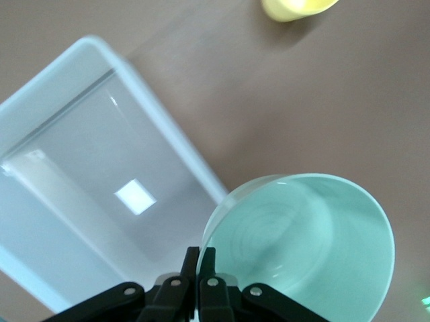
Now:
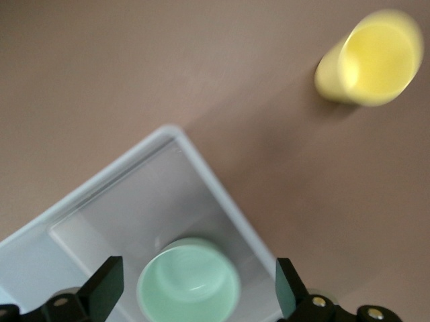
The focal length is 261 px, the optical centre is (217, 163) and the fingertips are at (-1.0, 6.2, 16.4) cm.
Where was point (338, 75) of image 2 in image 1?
out of view
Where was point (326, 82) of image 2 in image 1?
[271, 5]
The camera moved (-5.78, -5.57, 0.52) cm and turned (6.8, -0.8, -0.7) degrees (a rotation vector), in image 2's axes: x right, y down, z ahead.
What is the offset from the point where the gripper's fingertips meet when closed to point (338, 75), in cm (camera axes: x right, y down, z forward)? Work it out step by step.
Match in image 1: out of view, so can't triangulate
Depth by eye ≈ 26.5 cm
Right of the camera ≈ 12.5 cm
Down from the camera ≈ -9.1 cm
Offset = (right, down, depth) − fingertips = (12.5, -9.1, 26.5) − (-1.0, 6.2, 16.4) = (13.5, -15.3, 10.1) cm
Would closing now pinch that exact spot? no
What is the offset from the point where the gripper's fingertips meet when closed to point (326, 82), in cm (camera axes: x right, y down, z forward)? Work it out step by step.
Match in image 1: (271, 5)
Lens distortion: small
With the camera's turn undone = (271, 5) rotated by (-6.8, 0.8, 0.7) degrees = (273, 45)
Shift in x = 273 − 326 = -53 px
Pixels from centre = 273 − 217 = 56 px
Depth = (focal length × move right − pixels from centre × move ahead) / shift = (261 × (-5.78) − 56 × 0.52) / (-53) = (-1508.58 − 29.12) / (-53) = -1537.7 / (-53) = 29.0 cm
Right of the camera ≈ 12.3 cm
Down from the camera ≈ -9.2 cm
Offset = (right, down, depth) − fingertips = (12.3, -9.2, 29.0) − (-1.0, 6.2, 16.4) = (13.3, -15.4, 12.6) cm
Would closing now pinch that exact spot? no
